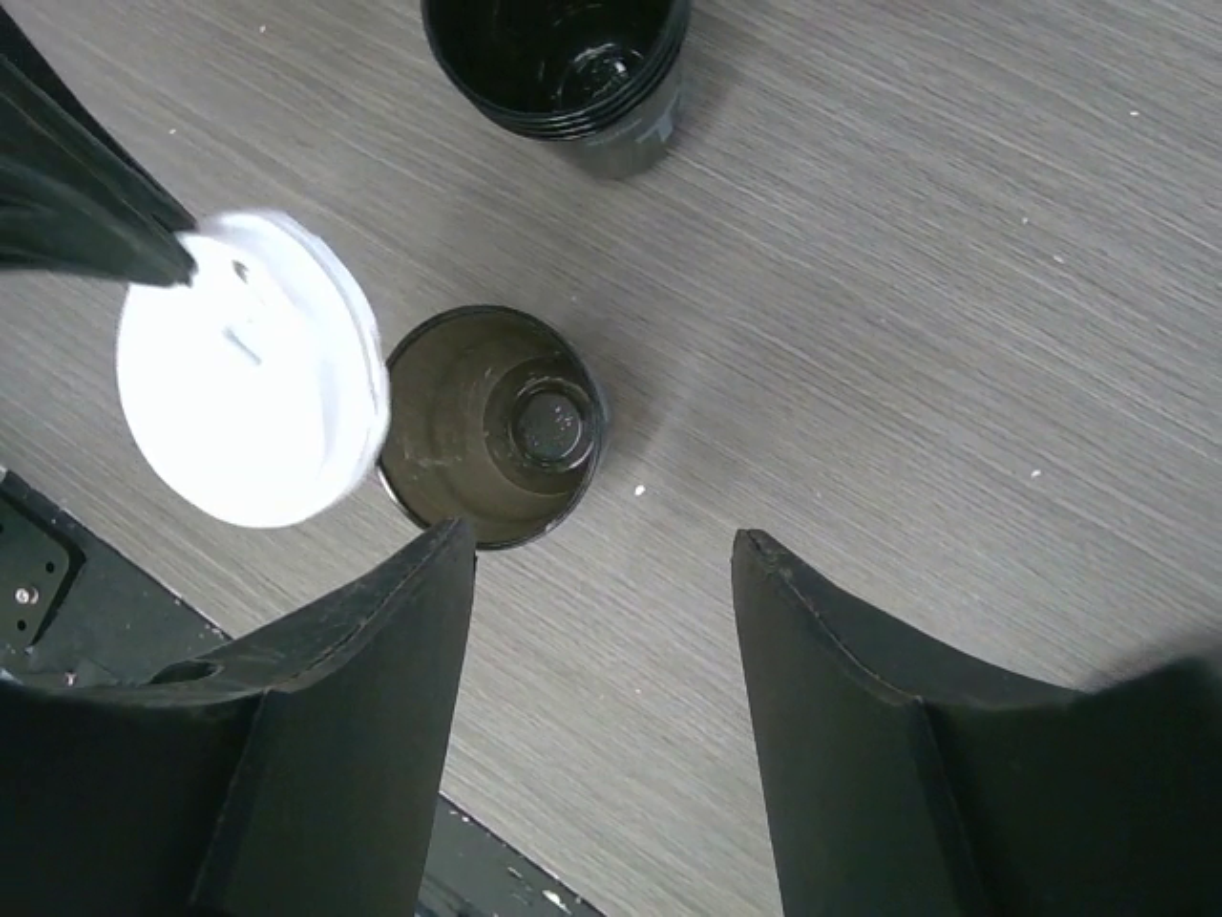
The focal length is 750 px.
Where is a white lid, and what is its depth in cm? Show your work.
Pixel: (252, 371)
Edge pixels: (193, 283), (337, 500)
Size in pixels = √((337 - 193)² + (500 - 283)²) = 260 px
True size ≈ 7.1 cm
Distance = focal length · true size / size in pixels = 750 · 7.1 / 260 = 20.5 cm
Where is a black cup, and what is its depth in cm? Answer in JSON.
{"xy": [579, 75], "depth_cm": 33.5}
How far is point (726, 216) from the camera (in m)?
0.341
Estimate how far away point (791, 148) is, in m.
0.333
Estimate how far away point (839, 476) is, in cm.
33.7
